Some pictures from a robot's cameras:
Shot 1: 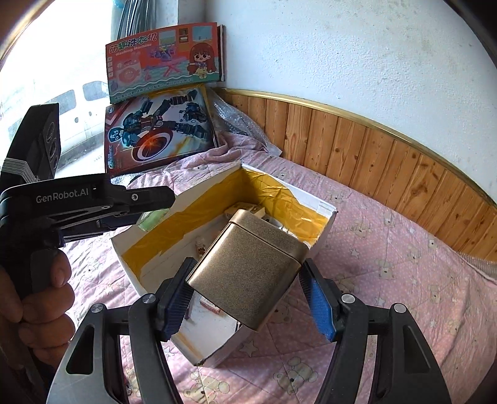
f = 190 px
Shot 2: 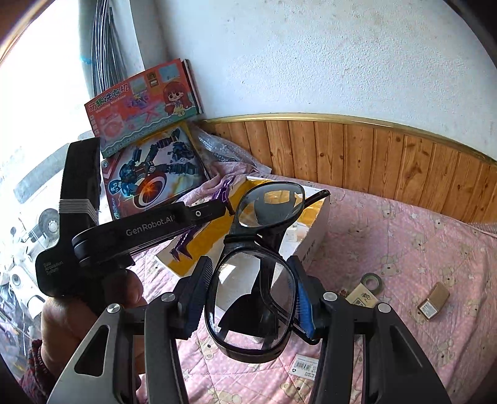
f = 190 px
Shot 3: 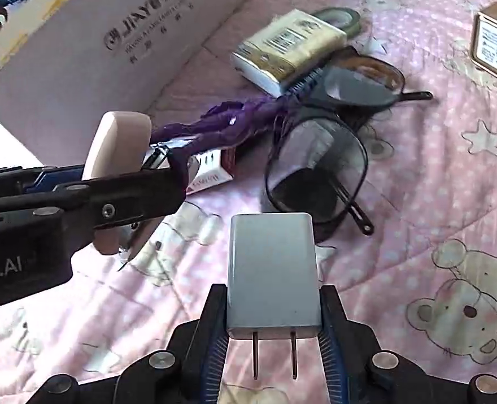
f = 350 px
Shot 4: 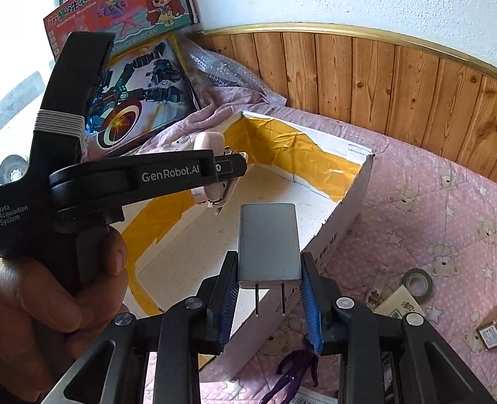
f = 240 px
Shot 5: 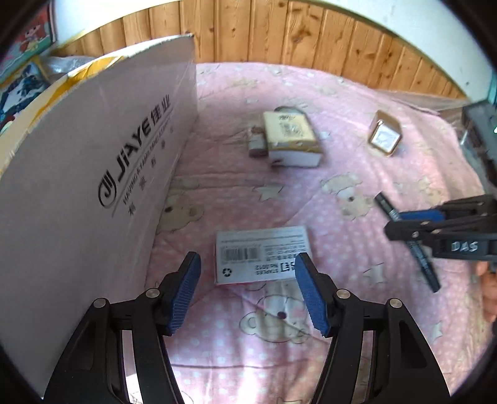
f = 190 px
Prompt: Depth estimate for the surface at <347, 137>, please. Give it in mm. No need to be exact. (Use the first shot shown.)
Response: 493 mm from the camera.

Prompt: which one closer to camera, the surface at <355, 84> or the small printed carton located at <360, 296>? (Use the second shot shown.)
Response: That's the small printed carton located at <360, 296>.

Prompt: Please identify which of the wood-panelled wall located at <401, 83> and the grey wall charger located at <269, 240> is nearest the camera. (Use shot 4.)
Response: That would be the grey wall charger.

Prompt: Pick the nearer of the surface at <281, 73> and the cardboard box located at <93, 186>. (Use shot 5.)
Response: I'd say the cardboard box located at <93, 186>.

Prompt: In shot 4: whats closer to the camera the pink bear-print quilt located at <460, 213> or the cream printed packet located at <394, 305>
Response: The closer one is the cream printed packet.

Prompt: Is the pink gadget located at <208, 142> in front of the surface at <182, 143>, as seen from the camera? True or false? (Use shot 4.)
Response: True.

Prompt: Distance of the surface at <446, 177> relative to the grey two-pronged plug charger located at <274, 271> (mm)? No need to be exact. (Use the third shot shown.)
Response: That's roughly 123 mm.

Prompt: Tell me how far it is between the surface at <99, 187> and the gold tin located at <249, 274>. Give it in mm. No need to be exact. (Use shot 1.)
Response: Approximately 94 mm.

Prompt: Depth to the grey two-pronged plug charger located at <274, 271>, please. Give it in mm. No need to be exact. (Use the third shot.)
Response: Roughly 113 mm.

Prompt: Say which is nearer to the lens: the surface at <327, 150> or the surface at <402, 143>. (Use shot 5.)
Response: The surface at <327, 150>, by the look of it.

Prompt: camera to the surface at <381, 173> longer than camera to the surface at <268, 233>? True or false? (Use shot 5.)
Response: True.

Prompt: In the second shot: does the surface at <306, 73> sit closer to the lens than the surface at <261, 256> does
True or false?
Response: False.

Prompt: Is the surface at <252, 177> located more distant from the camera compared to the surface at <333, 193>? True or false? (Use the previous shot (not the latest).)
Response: True.

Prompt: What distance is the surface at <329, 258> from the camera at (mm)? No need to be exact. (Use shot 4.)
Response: About 279 mm from the camera.

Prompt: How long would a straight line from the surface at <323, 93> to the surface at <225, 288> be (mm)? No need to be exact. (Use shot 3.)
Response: Around 134 mm, point to point.

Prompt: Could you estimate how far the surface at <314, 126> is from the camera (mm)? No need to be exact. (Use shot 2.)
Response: Looks like 511 mm.

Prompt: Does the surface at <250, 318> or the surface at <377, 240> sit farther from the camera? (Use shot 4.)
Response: The surface at <377, 240> is more distant.

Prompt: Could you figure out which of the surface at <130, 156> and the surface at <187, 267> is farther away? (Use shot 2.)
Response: The farther one is the surface at <130, 156>.

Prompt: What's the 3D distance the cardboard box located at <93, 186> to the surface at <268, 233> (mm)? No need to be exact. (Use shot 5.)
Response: Estimated: 116 mm.

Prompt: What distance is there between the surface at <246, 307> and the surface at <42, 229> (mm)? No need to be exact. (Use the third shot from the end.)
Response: About 66 mm apart.

